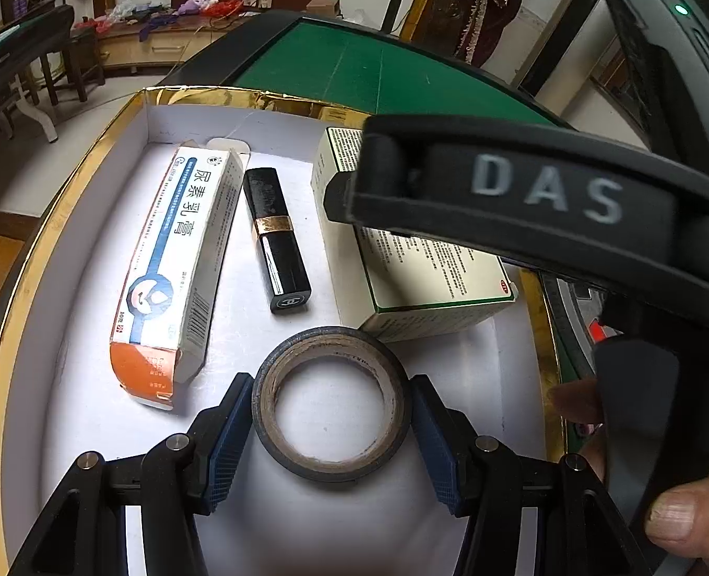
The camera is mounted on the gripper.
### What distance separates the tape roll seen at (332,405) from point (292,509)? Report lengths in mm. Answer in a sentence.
Between the tape roll seen at (332,405) and point (292,509), the distance is 46 mm.

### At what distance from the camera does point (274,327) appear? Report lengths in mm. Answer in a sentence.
From the viewpoint of this photo, point (274,327) is 134 mm away.

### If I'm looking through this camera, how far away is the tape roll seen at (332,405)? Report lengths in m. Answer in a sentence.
The distance between the lens and the tape roll seen at (332,405) is 0.124 m.

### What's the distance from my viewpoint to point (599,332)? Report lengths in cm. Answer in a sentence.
The distance from the camera to point (599,332) is 20.6 cm.

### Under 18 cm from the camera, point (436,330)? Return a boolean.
true

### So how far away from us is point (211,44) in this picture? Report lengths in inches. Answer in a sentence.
The range from the camera to point (211,44) is 10.3 in.

